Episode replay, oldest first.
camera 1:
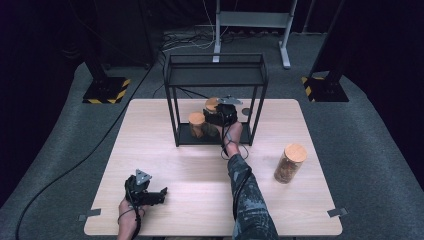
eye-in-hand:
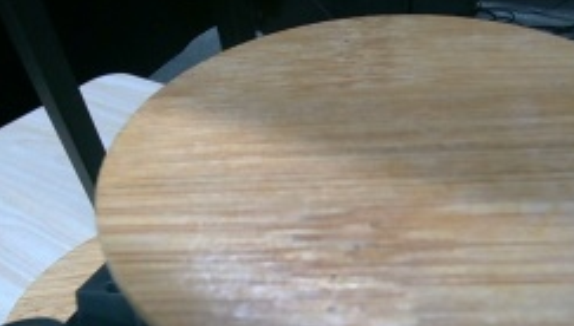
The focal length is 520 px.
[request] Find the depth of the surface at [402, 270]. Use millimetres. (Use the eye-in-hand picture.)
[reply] 52
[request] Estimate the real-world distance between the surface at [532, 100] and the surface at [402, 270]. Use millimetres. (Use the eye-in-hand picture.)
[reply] 38
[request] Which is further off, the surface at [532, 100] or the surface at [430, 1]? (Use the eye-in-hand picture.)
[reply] surface at [430, 1]
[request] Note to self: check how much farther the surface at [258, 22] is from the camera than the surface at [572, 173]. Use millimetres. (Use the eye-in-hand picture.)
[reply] 1596
